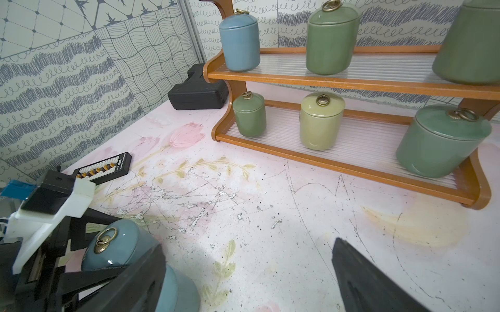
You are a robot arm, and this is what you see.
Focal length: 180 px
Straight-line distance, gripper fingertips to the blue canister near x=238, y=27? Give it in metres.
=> 0.333 m
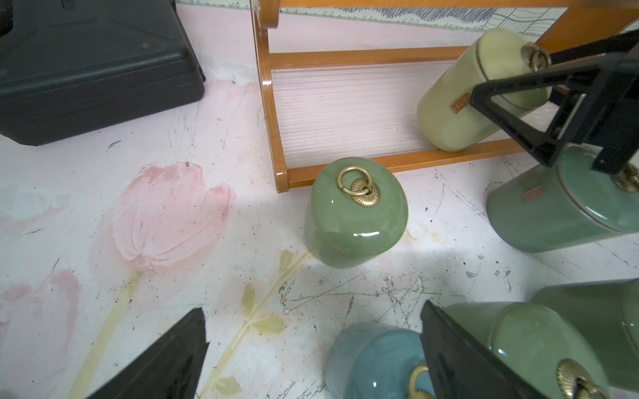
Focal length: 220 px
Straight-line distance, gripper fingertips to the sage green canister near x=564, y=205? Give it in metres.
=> 0.241 m
